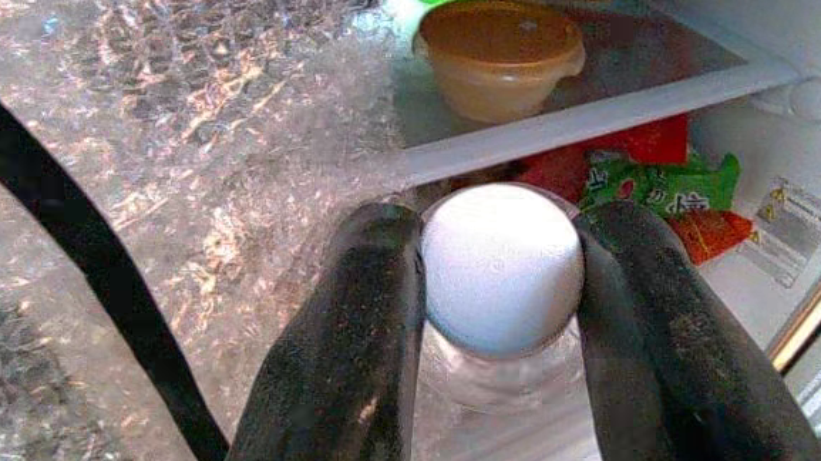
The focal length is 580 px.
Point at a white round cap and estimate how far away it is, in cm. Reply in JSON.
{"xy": [502, 256], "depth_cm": 9.2}
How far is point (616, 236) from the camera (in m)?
0.085
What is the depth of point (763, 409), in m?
0.058
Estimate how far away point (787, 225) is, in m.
0.579
